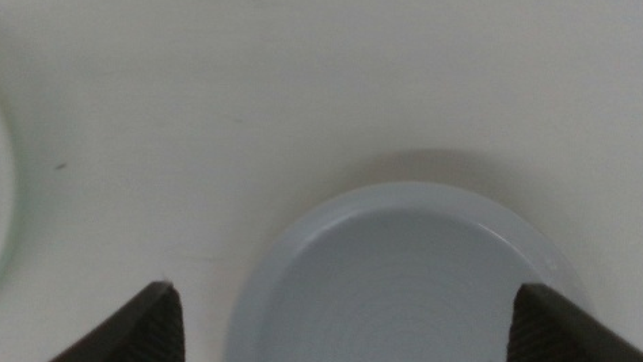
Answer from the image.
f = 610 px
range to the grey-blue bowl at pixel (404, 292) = 316mm.
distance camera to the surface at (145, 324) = 97mm.
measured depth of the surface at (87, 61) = 355mm.
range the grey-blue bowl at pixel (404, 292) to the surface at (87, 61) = 223mm.
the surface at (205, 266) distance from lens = 329mm.
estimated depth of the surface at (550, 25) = 340mm.
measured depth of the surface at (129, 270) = 332mm.
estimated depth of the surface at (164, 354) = 106mm.
